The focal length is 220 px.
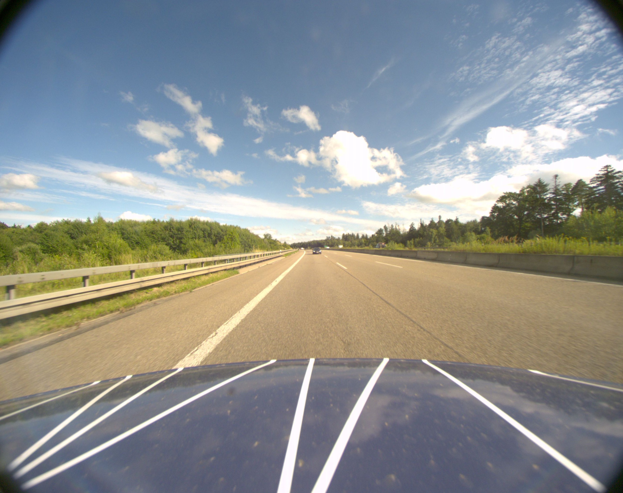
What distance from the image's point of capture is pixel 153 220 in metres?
79.7

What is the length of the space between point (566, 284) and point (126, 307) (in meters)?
14.5

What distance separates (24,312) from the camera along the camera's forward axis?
4053 millimetres

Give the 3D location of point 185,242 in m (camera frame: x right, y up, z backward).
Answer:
(-40.94, 2.23, -70.57)

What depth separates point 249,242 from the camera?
2917 inches

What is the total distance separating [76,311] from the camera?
525 centimetres

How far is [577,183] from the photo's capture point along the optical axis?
65.2 metres

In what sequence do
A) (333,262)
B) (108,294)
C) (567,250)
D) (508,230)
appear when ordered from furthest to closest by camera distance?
(508,230) → (333,262) → (567,250) → (108,294)

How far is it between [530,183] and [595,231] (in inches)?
2573

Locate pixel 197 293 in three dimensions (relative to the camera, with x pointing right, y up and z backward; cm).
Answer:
(-442, -171, -839)

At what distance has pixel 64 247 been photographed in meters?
55.5

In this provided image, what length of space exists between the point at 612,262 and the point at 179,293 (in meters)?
15.5

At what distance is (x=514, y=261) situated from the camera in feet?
38.4

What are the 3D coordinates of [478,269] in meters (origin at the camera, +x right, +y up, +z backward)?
(9.77, -1.18, -12.92)

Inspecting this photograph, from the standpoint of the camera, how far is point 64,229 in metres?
65.7

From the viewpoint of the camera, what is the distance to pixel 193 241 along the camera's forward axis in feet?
240

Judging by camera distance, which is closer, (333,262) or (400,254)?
(333,262)

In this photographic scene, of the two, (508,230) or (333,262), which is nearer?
(333,262)

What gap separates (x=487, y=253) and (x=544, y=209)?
3237 inches

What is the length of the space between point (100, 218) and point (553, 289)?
178 ft

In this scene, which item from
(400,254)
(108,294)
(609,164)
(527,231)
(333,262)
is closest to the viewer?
(108,294)

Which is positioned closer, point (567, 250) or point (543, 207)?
point (567, 250)

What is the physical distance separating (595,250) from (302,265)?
53.1 ft
